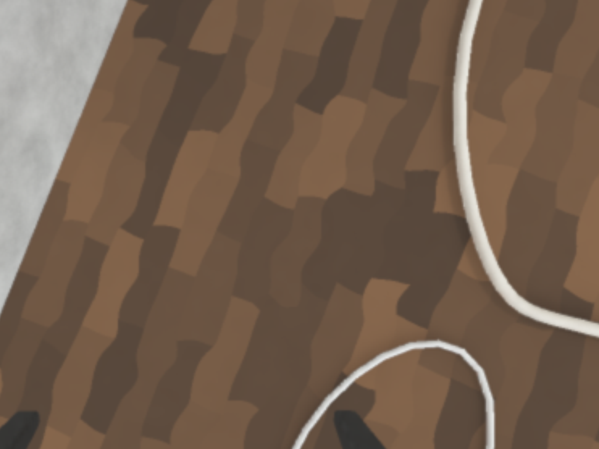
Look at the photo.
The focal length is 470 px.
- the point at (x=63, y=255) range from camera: 0.251 metres.
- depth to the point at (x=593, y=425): 0.252 metres.
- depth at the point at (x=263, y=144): 0.268 metres.
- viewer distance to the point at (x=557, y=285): 0.263 metres.
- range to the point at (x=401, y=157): 0.270 metres.
